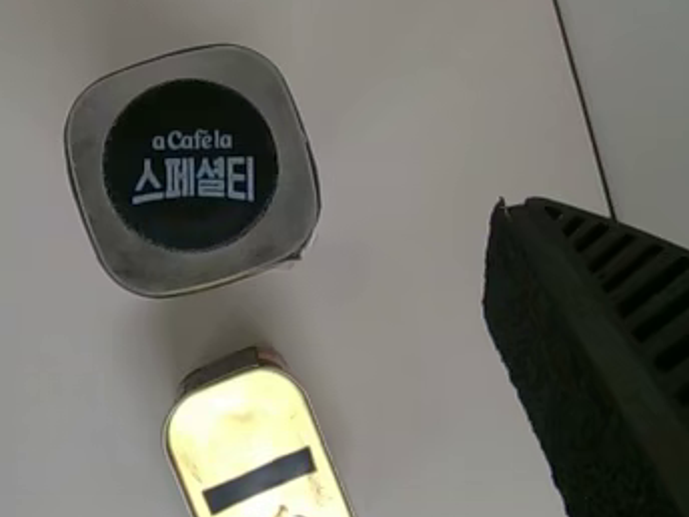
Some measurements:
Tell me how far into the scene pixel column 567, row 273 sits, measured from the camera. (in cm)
about 9.8 cm
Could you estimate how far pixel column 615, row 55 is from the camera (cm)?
about 32.8 cm
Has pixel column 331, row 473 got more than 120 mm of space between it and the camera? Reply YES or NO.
YES
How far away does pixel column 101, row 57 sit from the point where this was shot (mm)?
about 318 mm
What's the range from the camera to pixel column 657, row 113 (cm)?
about 31.6 cm
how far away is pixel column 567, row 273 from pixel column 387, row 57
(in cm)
about 25.8 cm
